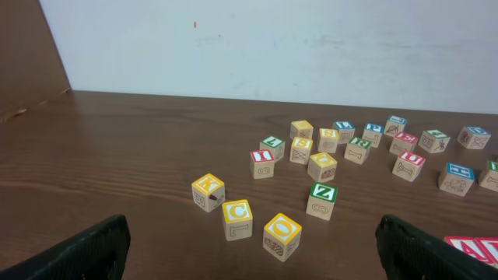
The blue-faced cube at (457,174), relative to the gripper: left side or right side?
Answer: Right
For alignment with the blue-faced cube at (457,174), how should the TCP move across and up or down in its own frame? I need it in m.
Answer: Right by 0.28 m, down by 0.12 m
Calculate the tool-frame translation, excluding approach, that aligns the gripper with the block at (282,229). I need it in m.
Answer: Right by 0.03 m, down by 0.12 m
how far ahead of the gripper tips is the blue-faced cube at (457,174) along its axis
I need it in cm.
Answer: 21 cm
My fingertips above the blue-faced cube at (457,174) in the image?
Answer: No
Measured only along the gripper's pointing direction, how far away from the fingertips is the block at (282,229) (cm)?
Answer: 12 cm
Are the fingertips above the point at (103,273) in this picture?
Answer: Yes
